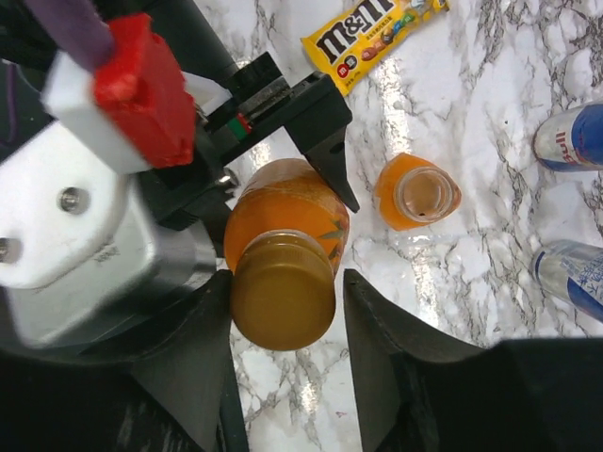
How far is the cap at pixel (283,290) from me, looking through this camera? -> 129 millimeters
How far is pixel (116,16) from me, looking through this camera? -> 124 millimeters
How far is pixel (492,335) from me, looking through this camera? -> 360 millimeters
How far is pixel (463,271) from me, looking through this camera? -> 358 millimeters
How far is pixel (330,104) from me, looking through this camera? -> 119 millimeters
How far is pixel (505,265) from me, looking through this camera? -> 351 millimeters
